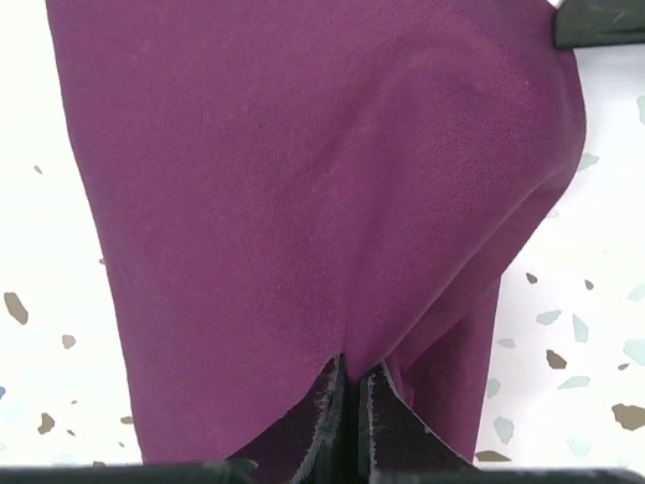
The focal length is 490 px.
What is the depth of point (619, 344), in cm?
22.3
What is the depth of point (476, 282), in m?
0.177
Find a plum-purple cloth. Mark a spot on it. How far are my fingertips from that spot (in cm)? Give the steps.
Where the fingertips would meet: pixel (359, 362), depth ~ 14.8 cm
Plum-purple cloth: pixel (321, 163), depth ~ 16.8 cm
Forward = object depth - fingertip depth = 16.8 - 14.8 = 2.0 cm
Right of the fingertips ~ -1.4 cm
Down from the fingertips ~ -6.6 cm
Distance = sqrt(forward**2 + right**2 + down**2) = sqrt(2.0**2 + (-1.4)**2 + (-6.6)**2) = 7.0 cm
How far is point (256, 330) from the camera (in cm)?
18.8
